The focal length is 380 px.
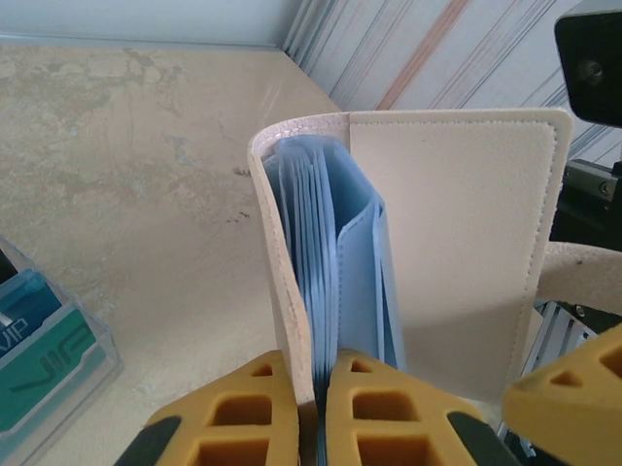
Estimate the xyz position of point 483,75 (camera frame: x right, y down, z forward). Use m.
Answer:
(0.298, -0.262, 0.634)

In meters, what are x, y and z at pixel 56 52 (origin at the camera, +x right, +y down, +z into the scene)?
(-0.321, -0.228, 0.480)

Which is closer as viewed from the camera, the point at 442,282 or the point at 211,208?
the point at 442,282

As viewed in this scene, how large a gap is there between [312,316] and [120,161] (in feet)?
1.347

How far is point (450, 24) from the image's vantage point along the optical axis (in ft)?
2.107

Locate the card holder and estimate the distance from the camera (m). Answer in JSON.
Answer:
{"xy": [457, 243], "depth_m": 0.119}

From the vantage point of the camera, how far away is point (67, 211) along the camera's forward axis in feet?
1.166

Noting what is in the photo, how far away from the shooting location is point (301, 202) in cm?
8.6

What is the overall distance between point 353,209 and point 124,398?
0.277 meters

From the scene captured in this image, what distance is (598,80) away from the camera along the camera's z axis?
0.128 metres

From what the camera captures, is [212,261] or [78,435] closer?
[78,435]

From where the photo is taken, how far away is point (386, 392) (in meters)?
0.070

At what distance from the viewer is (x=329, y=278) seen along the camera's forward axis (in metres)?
0.083

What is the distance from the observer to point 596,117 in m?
0.137

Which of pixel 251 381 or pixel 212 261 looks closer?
pixel 251 381

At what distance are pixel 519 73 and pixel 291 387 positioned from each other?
690 mm

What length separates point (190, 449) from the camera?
2.15 inches
